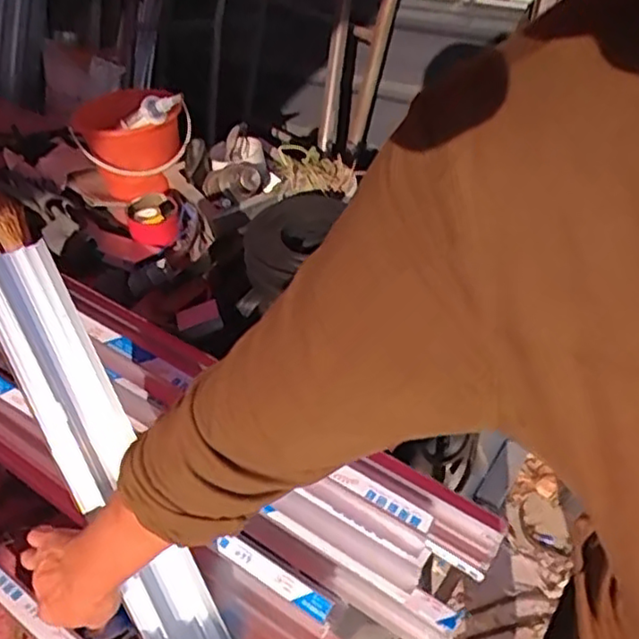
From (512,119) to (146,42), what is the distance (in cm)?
226.4

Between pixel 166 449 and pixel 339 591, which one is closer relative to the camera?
pixel 166 449

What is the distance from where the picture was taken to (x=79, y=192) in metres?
1.40

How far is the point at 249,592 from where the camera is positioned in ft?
2.32

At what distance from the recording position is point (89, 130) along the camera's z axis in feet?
4.51

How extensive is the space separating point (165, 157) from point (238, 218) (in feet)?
0.74

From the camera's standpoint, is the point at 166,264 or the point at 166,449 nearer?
the point at 166,449

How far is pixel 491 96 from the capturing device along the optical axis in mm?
223

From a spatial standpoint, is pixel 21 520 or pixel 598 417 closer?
pixel 598 417

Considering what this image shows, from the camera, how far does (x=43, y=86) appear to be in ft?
7.60

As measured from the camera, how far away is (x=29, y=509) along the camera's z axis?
0.83 metres

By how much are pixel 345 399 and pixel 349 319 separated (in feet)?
0.16

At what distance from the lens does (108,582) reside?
518mm

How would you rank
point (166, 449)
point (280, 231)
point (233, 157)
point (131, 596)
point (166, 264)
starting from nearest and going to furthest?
1. point (166, 449)
2. point (131, 596)
3. point (280, 231)
4. point (166, 264)
5. point (233, 157)

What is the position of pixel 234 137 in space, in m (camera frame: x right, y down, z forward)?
(-0.166, -0.357, 1.287)

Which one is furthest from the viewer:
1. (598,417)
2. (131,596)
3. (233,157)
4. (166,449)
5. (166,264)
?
(233,157)

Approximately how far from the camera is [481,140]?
8.77 inches

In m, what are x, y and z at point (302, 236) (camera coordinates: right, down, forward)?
(-0.026, -0.131, 1.035)

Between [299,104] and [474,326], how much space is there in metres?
2.06

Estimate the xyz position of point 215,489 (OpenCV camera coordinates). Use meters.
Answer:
(-0.066, 0.108, 0.417)

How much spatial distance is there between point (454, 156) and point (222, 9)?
1.79m

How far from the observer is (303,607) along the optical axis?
65.5 cm

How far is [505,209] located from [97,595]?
18.38 inches
